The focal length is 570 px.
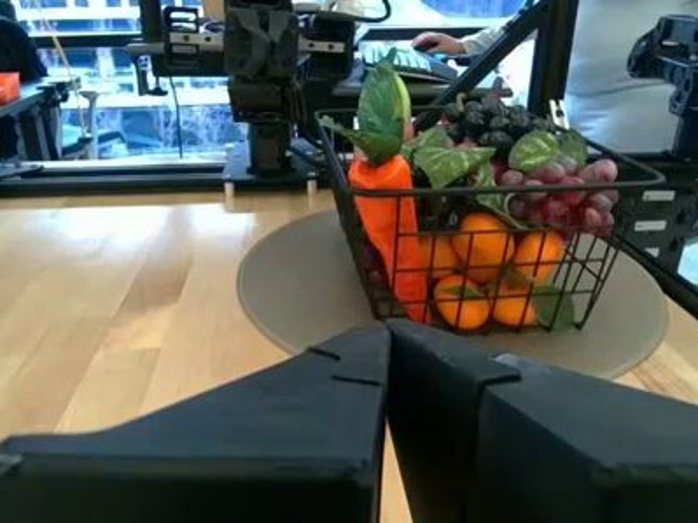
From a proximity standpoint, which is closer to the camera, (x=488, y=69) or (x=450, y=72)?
(x=488, y=69)

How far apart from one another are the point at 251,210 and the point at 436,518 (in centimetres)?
62.7

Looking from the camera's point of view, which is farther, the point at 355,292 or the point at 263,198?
the point at 263,198

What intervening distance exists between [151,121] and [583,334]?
2810 millimetres

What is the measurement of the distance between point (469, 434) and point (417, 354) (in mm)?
23

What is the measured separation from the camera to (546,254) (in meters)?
0.412

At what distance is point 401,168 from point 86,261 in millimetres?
344

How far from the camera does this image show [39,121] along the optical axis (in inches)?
79.30

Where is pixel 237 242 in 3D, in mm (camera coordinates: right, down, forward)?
(-118, -20, 591)

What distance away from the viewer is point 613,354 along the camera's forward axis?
15.51 inches

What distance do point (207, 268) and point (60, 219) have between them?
0.814ft

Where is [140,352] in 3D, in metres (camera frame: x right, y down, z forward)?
(-0.149, 0.065, 0.402)

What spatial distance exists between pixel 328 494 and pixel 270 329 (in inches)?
15.68

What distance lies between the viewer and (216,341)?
414 mm

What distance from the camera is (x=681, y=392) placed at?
36.4 cm

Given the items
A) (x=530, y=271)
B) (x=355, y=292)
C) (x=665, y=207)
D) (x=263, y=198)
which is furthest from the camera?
(x=665, y=207)

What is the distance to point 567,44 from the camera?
0.721 meters

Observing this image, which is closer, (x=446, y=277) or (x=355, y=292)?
(x=446, y=277)

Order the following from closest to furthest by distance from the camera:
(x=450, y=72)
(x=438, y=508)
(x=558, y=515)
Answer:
(x=558, y=515), (x=438, y=508), (x=450, y=72)

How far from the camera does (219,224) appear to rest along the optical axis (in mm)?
636

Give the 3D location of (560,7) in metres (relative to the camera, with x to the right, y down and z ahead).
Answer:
(0.262, -0.314, 0.698)

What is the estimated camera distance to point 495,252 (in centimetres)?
41.0

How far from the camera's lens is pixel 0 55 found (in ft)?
6.762
